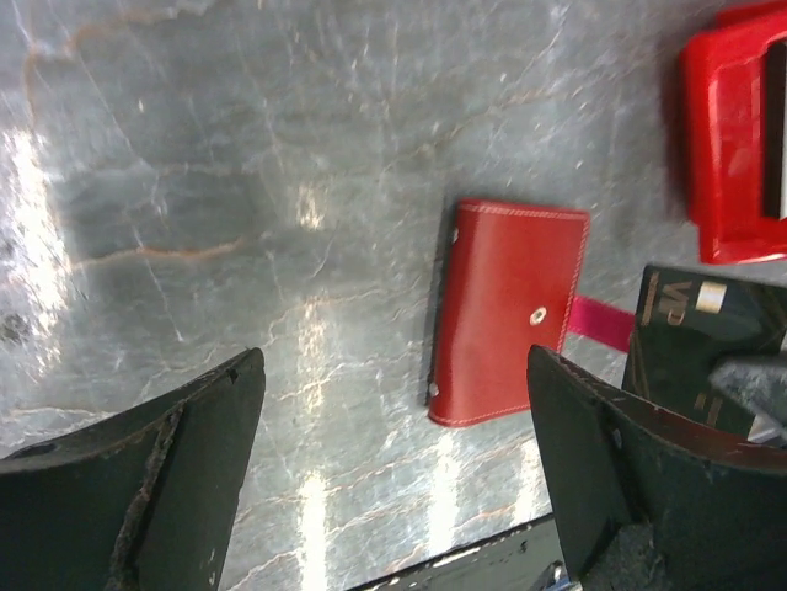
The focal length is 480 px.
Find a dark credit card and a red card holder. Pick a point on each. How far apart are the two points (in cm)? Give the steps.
Dark credit card: pixel (695, 317), depth ≈ 20.1 cm
Red card holder: pixel (514, 264), depth ≈ 21.7 cm
Difference across the image ≈ 7.6 cm
Depth difference = 21.7 − 20.1 = 1.6 cm
Total distance = √(difference across the image² + depth difference²) = √(7.6² + 1.6²) = 7.8 cm
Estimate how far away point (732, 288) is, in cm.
19.0
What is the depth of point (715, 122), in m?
0.232
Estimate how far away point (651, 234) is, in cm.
28.1
